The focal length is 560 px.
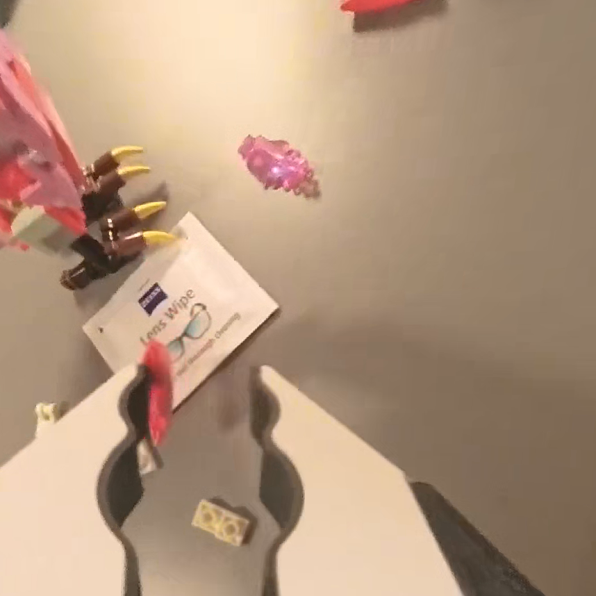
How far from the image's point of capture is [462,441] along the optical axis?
0.143 metres

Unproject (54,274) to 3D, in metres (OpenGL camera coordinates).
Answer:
(-0.095, 0.008, -0.211)

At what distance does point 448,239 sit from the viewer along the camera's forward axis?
16.4 centimetres

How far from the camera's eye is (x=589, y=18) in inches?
6.85

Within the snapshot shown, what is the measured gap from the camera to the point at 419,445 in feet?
0.478

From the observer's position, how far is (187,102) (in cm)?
21.5

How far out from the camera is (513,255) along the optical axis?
15.7cm

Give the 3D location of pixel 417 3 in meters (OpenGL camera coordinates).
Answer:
(0.031, 0.080, -0.194)

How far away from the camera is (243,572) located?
0.146 metres

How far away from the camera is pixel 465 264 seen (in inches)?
6.30

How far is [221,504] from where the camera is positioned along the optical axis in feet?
0.509
